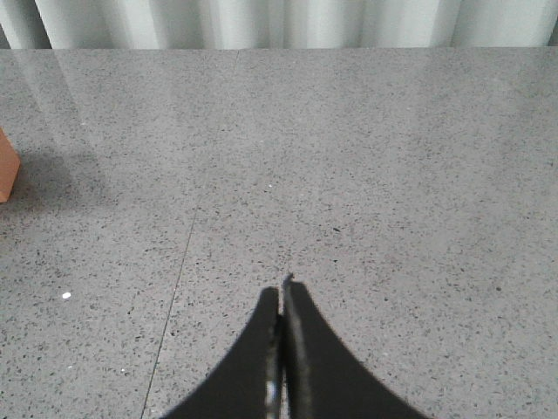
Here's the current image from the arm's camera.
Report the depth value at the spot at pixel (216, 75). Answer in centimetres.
57 cm
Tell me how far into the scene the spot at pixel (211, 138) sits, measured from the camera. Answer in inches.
18 in
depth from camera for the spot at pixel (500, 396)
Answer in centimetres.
26 cm
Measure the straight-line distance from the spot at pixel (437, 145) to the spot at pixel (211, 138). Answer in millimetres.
237 mm
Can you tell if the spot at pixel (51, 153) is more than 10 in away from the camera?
Yep
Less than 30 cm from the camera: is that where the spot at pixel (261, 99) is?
Nope
